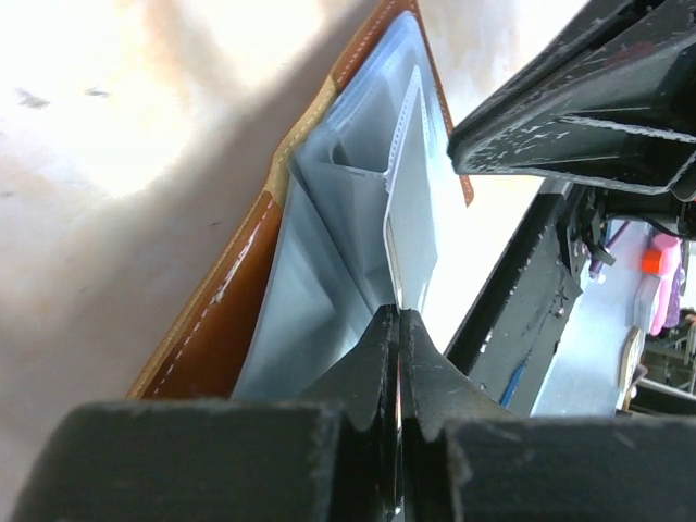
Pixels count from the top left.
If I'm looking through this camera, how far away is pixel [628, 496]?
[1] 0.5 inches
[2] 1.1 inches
2
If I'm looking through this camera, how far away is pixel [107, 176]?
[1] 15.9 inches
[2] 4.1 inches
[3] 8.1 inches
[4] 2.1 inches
2
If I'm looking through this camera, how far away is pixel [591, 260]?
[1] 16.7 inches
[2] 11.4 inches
1
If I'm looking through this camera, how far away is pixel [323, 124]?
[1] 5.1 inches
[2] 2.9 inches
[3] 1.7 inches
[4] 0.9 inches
1
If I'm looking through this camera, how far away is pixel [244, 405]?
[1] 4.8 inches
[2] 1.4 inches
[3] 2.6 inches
2
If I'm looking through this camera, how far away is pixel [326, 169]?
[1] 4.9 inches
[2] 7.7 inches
1
